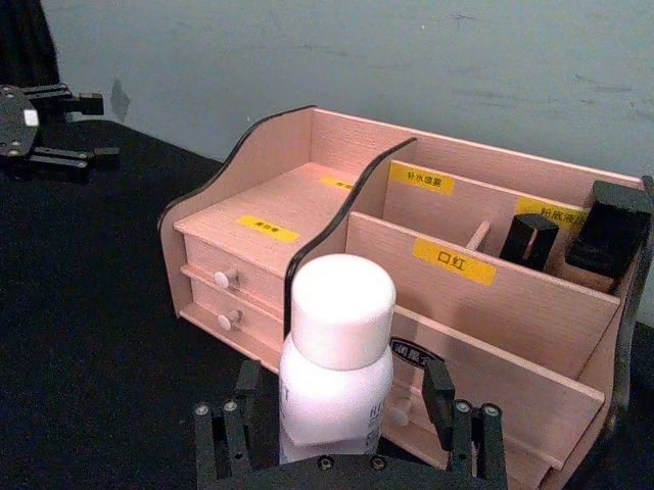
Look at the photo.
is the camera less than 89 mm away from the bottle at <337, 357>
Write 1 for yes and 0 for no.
0
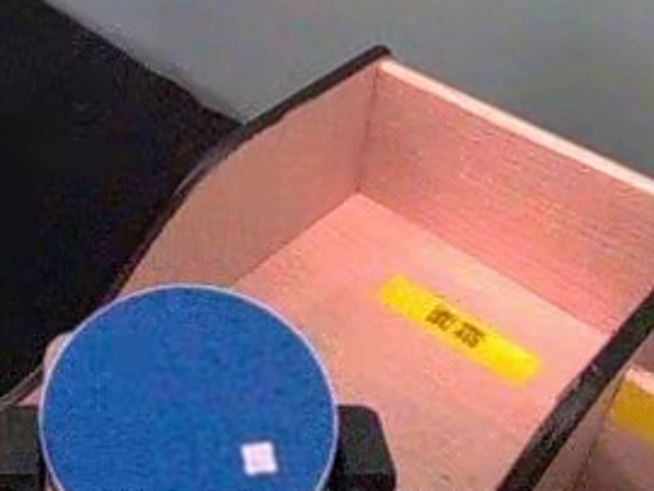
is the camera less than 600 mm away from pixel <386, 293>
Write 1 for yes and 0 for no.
1
